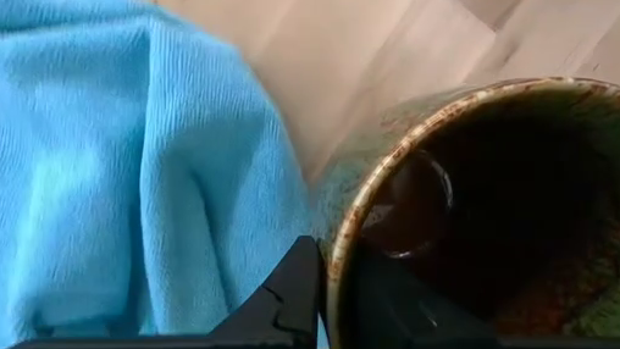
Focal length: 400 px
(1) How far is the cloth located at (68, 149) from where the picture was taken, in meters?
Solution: I'd say 0.172 meters.
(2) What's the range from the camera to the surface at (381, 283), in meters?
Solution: Approximately 0.077 meters.
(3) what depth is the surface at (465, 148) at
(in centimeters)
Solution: Its depth is about 16.1 centimeters.
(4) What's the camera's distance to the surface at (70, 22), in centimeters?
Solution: About 16.8 centimeters from the camera.
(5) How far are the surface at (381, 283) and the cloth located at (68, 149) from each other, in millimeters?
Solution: Roughly 157 millimeters.
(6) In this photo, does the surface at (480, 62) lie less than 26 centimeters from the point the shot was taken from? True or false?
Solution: True.
